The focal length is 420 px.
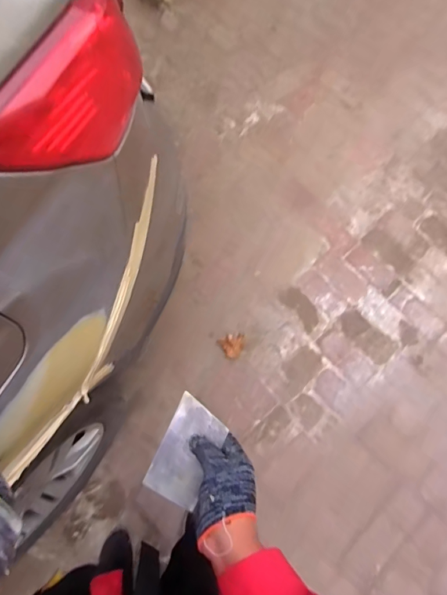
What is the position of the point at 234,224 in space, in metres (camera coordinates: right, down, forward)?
(0.049, -0.313, 1.813)

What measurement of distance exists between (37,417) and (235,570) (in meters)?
0.391

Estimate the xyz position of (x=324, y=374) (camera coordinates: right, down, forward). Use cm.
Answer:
(37.7, 28.6, 157.1)

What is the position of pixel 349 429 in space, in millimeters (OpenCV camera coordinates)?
(452, 473, 1511)

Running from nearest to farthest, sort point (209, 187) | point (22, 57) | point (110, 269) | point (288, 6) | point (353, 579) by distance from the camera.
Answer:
point (22, 57), point (110, 269), point (353, 579), point (209, 187), point (288, 6)

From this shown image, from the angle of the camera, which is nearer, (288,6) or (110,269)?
(110,269)

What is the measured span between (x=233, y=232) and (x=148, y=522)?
3.719ft

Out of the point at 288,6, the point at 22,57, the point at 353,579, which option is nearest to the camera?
the point at 22,57

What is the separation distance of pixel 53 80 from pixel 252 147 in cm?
152.5

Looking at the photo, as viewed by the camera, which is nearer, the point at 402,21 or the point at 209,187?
the point at 209,187

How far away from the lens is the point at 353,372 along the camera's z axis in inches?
62.04

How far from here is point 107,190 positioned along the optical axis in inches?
25.23

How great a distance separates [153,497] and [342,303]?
0.996 metres

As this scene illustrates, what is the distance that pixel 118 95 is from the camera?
0.596 metres

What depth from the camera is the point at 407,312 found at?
5.454ft

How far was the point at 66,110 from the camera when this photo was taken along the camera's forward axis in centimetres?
52.1

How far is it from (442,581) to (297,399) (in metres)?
0.713

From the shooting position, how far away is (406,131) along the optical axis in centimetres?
201.4

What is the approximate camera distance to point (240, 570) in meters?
0.438

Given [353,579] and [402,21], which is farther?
[402,21]

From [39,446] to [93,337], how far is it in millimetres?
201

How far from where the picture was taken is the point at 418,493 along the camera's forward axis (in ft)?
4.676

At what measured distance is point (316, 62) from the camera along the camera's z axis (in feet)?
6.738
